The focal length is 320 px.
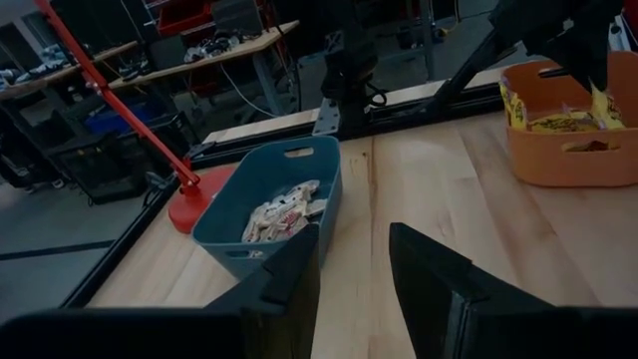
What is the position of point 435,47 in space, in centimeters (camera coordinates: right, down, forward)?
(113.1, -133.5, 318.1)

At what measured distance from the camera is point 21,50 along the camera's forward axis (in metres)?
3.378

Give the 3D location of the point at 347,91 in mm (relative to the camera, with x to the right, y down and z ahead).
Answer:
(44, -153, 545)

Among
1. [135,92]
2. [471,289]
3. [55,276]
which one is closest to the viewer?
[471,289]

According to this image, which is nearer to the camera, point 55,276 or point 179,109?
point 55,276

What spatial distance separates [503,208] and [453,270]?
0.337m

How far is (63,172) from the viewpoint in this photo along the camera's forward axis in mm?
3006

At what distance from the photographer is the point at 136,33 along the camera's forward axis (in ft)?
11.325

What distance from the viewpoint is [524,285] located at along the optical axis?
0.282m

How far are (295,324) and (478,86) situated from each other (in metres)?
0.615

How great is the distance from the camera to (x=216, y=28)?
2.793m

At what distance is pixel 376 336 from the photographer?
285mm

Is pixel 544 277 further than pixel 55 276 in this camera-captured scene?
No

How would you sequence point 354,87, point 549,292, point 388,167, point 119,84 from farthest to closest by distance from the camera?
point 119,84
point 354,87
point 388,167
point 549,292

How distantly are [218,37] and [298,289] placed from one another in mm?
2897

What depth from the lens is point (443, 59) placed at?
2871 mm

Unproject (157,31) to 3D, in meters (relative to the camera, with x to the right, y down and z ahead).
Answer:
(-1.662, -1.527, 3.240)

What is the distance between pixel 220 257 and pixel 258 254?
5.0 centimetres

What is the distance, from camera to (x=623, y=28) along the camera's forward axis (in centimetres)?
42.3

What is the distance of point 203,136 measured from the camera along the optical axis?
10.350 feet

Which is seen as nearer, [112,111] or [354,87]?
[354,87]

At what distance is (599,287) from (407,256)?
279 mm

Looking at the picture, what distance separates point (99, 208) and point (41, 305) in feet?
3.180
